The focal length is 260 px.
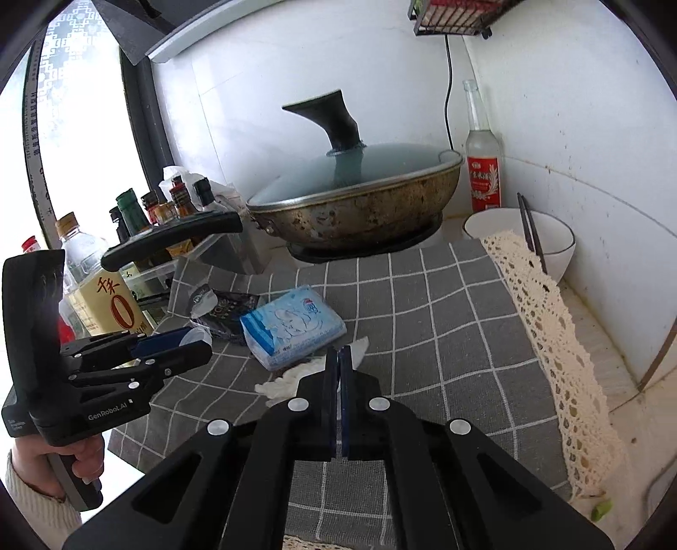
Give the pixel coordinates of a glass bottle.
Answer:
(482, 169)

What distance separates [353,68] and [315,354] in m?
0.507

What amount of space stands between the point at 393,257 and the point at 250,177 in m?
0.438

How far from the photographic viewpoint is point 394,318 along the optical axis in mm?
214

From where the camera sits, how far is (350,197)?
0.226 m

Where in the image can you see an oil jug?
[101,292]

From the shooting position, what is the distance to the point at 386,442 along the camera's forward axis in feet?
0.207

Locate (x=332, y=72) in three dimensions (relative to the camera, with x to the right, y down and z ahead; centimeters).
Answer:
(-1.0, -41.7, 38.4)

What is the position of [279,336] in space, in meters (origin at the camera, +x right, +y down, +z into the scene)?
(-0.045, 0.039, 0.194)

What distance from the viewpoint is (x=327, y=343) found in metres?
0.211

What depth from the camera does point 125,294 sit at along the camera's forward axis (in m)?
0.263

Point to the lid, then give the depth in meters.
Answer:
(196,336), 0.175 meters

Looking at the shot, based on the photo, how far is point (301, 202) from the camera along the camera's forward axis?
0.238m

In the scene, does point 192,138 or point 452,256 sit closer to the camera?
point 452,256

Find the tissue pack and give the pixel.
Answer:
[292,334]

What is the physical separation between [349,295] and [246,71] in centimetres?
53.4

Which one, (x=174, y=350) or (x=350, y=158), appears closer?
(x=174, y=350)

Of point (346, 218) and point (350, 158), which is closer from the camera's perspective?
point (346, 218)

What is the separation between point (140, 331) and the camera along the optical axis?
0.912ft

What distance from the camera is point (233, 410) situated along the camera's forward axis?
0.515 ft

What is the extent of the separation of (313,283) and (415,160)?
17.1 cm
